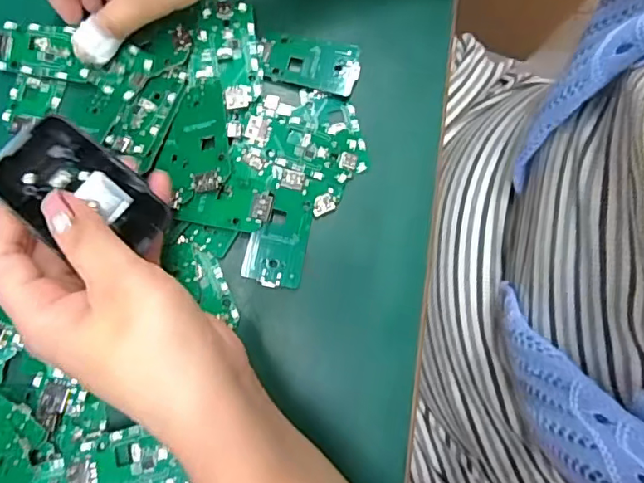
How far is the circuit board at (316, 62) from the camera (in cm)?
31.8
